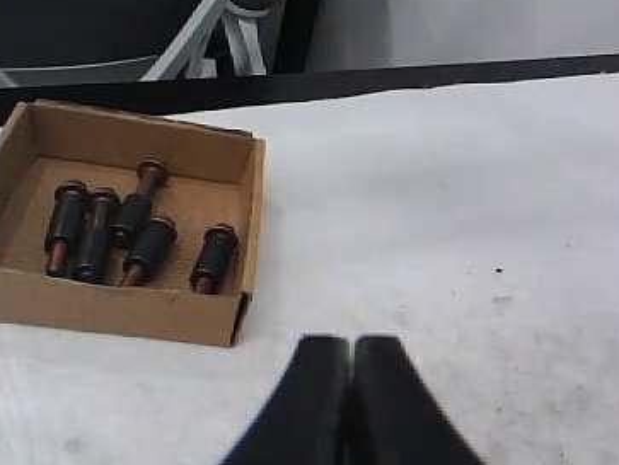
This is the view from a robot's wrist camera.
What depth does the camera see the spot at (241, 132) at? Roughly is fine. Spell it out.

Twenty-two inches

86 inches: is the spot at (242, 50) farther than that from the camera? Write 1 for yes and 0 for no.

0

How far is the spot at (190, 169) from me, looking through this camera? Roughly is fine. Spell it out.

Twenty-two inches

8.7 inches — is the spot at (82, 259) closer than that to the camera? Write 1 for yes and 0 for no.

0

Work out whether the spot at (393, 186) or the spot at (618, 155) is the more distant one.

The spot at (618, 155)

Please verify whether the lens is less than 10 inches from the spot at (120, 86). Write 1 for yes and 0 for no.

0

